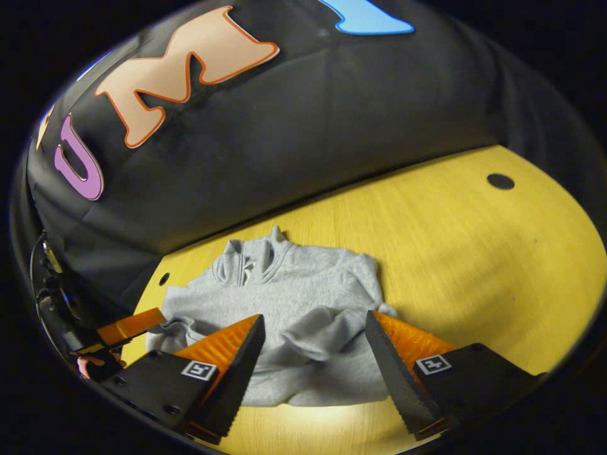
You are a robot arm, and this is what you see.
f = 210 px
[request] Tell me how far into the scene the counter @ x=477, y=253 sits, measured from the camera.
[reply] 6.9 inches
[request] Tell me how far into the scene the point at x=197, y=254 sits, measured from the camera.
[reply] 18.9 inches
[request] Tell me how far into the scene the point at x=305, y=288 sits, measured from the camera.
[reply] 9.4 inches
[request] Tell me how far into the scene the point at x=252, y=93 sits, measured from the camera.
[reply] 10.3 inches
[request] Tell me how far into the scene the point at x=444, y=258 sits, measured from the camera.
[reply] 7.8 inches
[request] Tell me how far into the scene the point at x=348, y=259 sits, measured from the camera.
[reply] 9.9 inches
